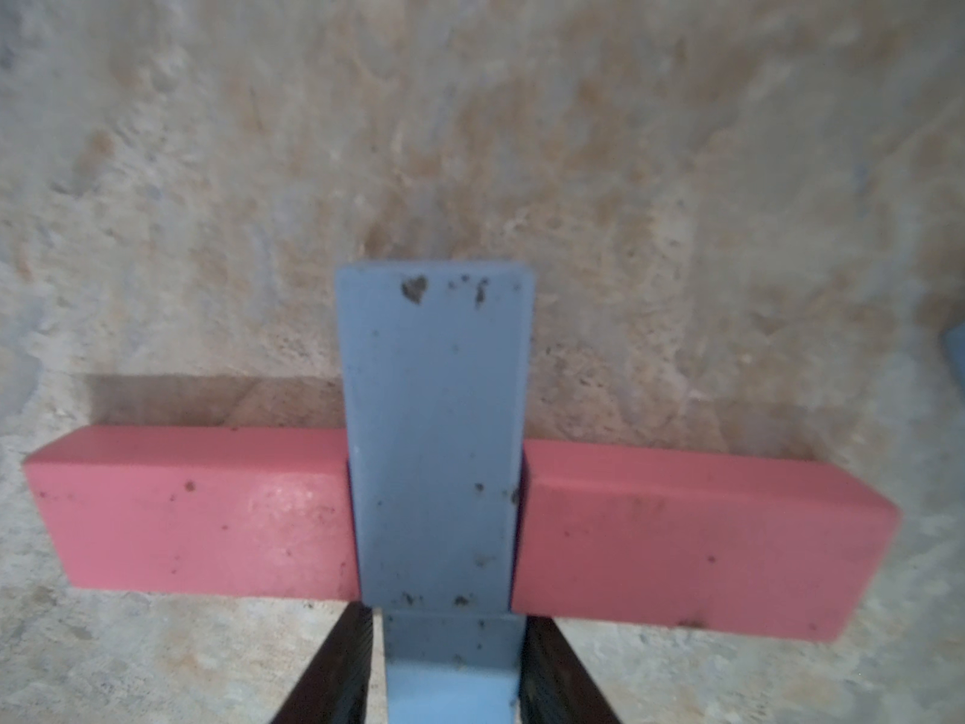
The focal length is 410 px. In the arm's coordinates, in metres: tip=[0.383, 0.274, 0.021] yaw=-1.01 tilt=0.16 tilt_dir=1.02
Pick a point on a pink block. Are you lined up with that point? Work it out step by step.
Pink block: pixel (170, 508)
Spot straight below the gripper: (443, 614)
Offset right in the picture ≈ -0.050 m
Offset up in the picture ≈ 0.034 m
Picture right, in the arm's axes = (cos(yaw), sin(yaw)) = (cos(-1.01), sin(-1.01)) = (0.532, -0.847)
Picture up, in the arm's axes = (-sin(yaw), cos(yaw)) = (0.847, 0.532)
Move = offset right × picture right + offset up × picture up = -0.050 × (0.532, -0.847) + 0.034 × (0.847, 0.532) = (0.002, 0.060) m
New position = tip + move = (0.383, 0.274) + (0.002, 0.060) = (0.385, 0.334) m
Length of the move = √(0.002² + 0.060²) = 0.060 m
Lined up (within 0.02 m)? 0.060 ≥ 0.02, so no
